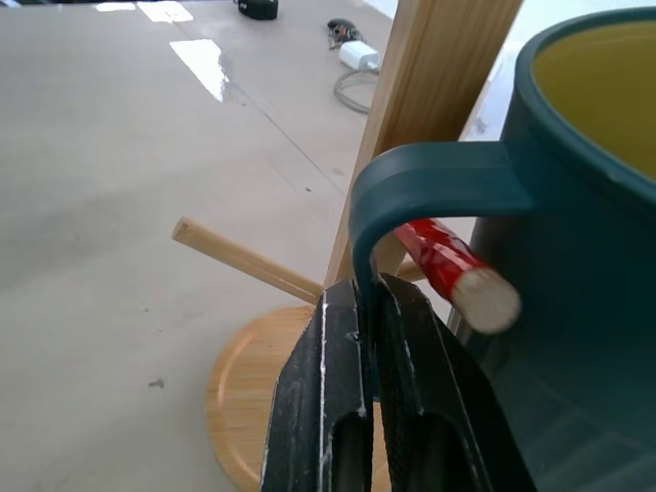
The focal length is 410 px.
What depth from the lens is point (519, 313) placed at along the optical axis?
0.268 ft

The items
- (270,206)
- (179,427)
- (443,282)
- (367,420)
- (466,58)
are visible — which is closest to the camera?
(367,420)

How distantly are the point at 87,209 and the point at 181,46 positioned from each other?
12.45 inches

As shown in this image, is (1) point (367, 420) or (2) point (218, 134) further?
(2) point (218, 134)

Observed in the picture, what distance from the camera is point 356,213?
8.0cm

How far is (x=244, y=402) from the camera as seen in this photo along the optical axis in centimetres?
22.7

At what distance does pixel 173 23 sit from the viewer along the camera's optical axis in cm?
56.3

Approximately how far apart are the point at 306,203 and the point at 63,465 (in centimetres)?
24.2

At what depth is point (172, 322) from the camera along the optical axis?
0.855 feet

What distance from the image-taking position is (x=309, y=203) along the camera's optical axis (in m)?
0.354

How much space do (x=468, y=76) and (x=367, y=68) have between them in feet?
1.500

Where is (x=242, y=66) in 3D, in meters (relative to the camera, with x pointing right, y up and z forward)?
(-0.102, 0.228, 0.510)

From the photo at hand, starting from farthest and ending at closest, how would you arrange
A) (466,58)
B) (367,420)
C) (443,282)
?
(466,58) → (443,282) → (367,420)

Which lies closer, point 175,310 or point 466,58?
point 466,58

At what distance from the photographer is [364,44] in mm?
548

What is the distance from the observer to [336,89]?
504mm

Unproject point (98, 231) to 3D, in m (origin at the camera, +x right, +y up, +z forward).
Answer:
(-0.165, 0.011, 0.295)

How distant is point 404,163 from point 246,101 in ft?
1.368

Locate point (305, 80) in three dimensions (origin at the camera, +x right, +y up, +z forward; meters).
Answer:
(-0.021, 0.209, 0.511)

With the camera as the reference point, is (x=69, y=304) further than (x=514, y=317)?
Yes

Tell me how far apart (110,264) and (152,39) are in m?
0.382

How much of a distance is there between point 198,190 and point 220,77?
0.213 meters

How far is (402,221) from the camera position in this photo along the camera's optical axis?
0.237 ft
